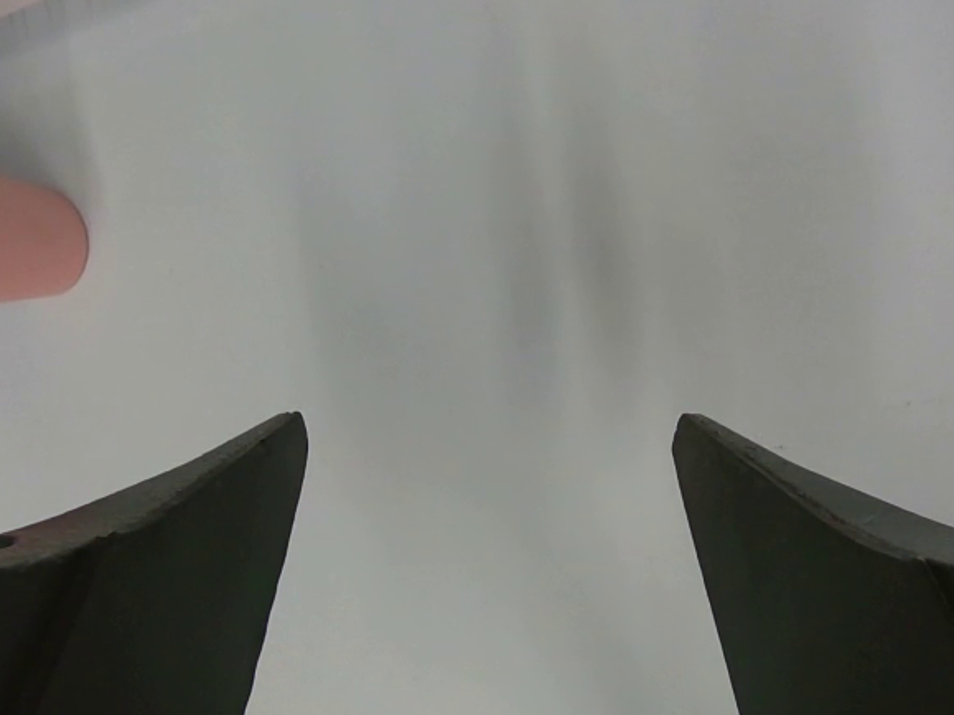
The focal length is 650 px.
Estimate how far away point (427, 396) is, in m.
0.321
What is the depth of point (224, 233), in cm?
33.8
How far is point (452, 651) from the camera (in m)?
0.332
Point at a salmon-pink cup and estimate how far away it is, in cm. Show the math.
Pixel: (22, 233)
Edges: (23, 183), (23, 299)
Size in pixels = 299 - 183 = 116 px
Real size: about 5.9 cm
Depth = focal length * real size / size in pixels = 650 * 5.9 / 116 = 33.1 cm
